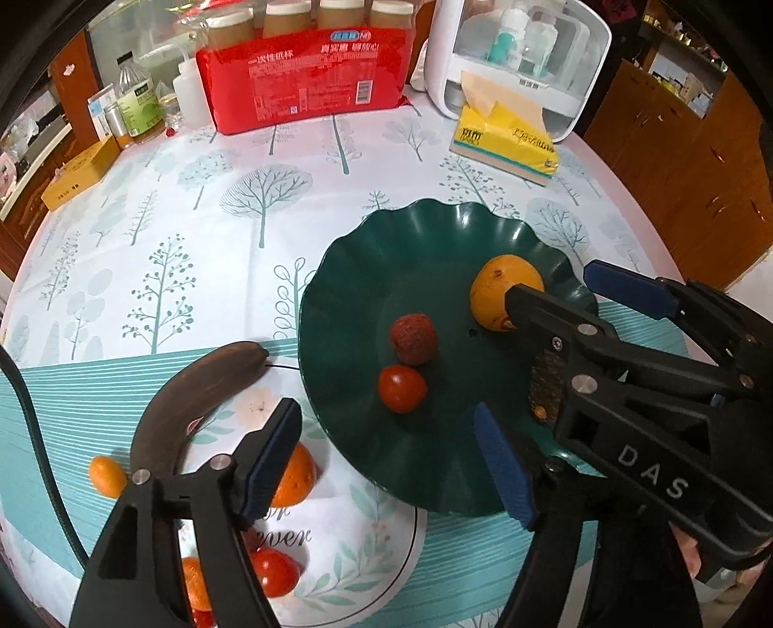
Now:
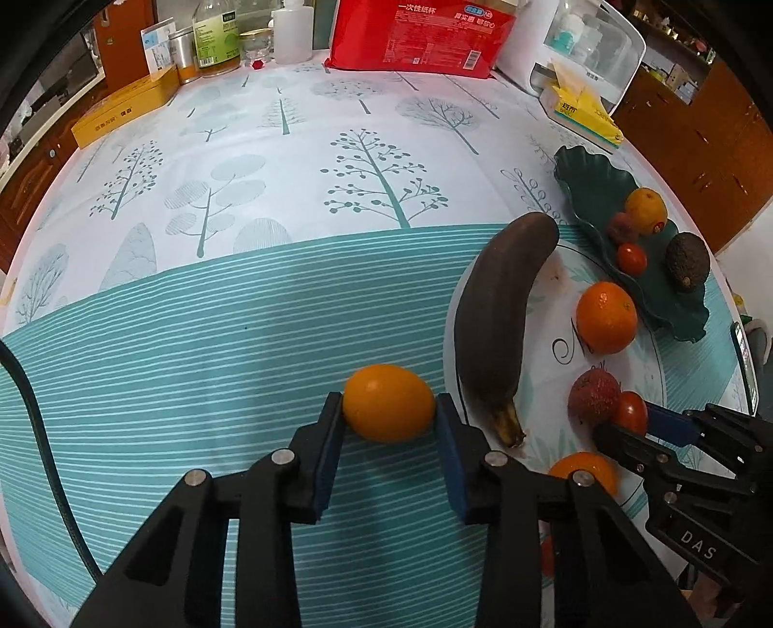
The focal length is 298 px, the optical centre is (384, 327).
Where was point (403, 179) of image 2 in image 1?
[172, 300]
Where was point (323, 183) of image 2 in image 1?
[128, 306]
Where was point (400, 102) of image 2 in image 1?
[234, 183]
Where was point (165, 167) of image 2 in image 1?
[74, 269]
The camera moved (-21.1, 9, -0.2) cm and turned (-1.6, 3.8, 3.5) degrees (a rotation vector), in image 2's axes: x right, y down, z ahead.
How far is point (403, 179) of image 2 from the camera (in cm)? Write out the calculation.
Match in image 1: (172, 300)
Lens distortion: too large to triangulate
Estimated depth: about 19.6 cm
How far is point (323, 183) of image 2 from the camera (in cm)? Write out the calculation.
Match in image 1: (128, 306)
Lens distortion: too large to triangulate
Estimated depth: about 18.5 cm
